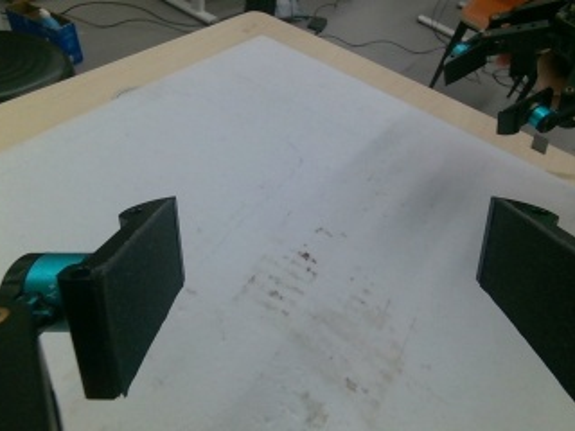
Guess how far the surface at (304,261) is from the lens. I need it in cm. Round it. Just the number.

32

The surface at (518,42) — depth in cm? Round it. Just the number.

32

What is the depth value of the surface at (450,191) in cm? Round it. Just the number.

41

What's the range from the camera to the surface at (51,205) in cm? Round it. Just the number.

31

